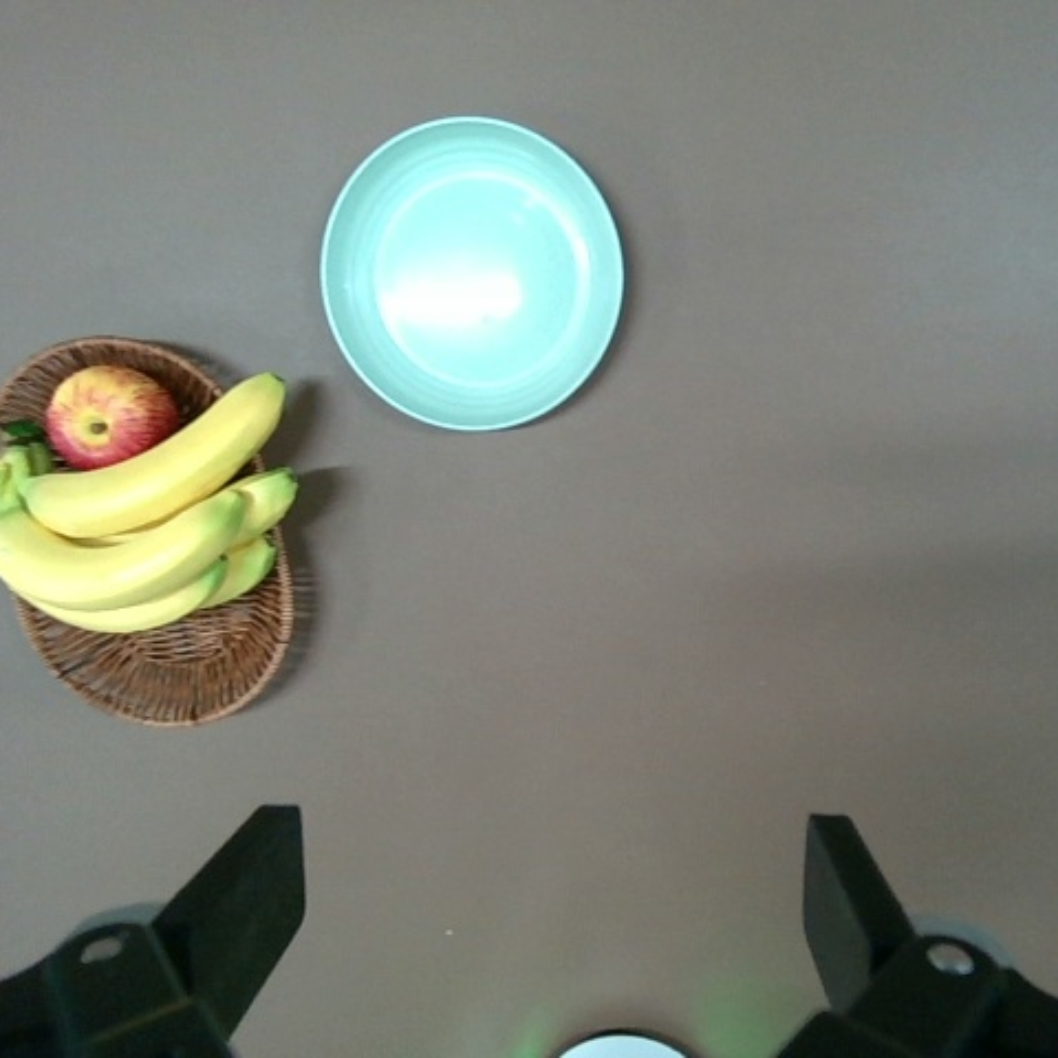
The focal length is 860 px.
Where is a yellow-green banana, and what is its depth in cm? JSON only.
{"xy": [120, 497], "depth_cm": 52.5}
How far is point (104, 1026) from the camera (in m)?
0.085
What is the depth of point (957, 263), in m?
0.566
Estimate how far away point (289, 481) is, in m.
0.556
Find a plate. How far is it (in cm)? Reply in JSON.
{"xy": [472, 243], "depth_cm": 57.0}
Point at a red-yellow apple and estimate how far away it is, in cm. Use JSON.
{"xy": [109, 413], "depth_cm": 53.5}
